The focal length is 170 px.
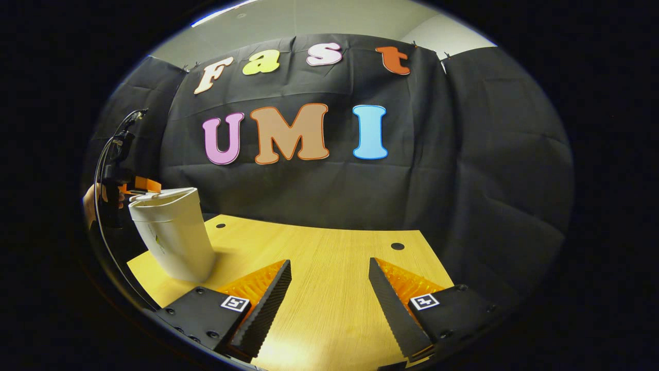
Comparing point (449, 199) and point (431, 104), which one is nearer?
point (431, 104)

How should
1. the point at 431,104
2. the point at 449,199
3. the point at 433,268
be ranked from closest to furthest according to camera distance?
the point at 433,268
the point at 431,104
the point at 449,199

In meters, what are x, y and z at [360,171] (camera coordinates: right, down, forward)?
(0.163, -0.145, 0.710)

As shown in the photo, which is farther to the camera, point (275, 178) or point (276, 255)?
point (275, 178)

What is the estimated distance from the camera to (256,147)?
2.403ft

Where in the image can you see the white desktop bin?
[172,234]

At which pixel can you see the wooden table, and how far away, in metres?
[329,268], 0.491 metres

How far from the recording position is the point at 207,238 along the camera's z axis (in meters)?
0.458

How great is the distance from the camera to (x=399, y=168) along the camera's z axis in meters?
0.676

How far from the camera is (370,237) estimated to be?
68.9 cm

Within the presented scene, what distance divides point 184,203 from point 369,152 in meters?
0.702

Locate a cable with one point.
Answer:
[97,176]

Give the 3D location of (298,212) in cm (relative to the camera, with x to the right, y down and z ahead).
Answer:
(-11.5, 5.7, 81.2)

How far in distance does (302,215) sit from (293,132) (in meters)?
0.445

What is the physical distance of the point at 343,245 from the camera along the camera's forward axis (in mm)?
636

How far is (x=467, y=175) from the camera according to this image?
0.560 meters

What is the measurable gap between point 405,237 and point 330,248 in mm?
344

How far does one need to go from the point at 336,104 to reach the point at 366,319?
33.47 inches

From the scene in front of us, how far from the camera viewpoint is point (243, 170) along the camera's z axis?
2.548ft

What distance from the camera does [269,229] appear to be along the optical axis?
29.67 inches
